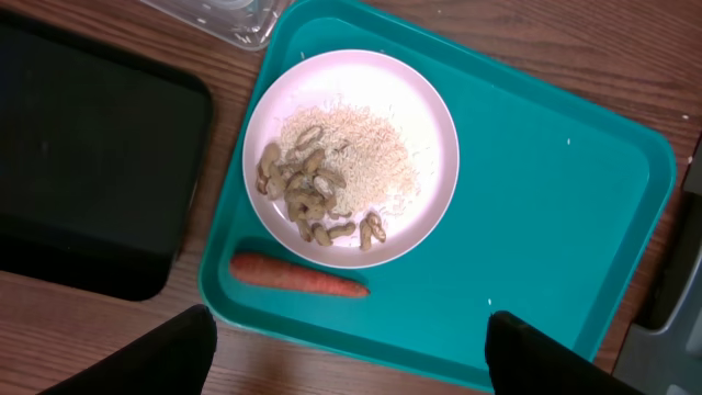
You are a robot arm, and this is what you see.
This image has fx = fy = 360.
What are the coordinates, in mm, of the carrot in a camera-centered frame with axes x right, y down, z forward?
[-81, 60, 304]

